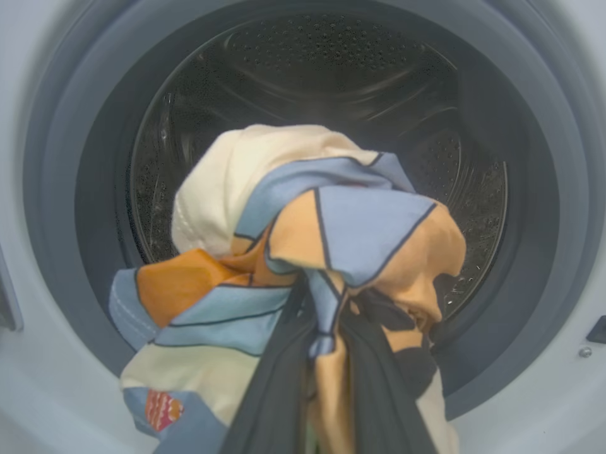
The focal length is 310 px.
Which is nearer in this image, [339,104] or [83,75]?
[83,75]

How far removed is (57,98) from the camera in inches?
5.42

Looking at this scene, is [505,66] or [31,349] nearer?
[505,66]

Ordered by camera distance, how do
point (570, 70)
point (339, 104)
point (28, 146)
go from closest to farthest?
point (570, 70) → point (28, 146) → point (339, 104)

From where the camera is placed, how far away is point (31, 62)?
0.432 ft

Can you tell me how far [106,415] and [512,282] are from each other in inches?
11.93

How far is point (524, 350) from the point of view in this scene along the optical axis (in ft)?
0.62

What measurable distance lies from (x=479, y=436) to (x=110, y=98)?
0.33 m

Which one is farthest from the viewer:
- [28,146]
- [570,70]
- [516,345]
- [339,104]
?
[339,104]

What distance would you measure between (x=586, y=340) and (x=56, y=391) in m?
0.36

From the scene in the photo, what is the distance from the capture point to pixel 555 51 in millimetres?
111

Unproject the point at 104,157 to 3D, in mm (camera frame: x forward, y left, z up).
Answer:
(174, 106, 37)

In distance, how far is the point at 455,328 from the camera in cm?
24.0

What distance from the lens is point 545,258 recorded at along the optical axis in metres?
0.17

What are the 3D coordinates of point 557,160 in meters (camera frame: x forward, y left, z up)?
(0.134, -0.123, 0.032)

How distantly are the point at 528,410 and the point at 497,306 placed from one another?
9.2cm

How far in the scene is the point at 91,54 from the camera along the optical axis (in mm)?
128

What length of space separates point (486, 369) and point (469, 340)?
24 millimetres

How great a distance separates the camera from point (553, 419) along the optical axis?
21.2 cm

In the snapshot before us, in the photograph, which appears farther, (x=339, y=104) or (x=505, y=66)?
(x=339, y=104)

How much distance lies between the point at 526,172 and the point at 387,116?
0.28 m

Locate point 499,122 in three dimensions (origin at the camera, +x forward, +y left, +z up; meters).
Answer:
(0.150, -0.104, 0.055)

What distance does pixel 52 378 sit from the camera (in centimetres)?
21.9
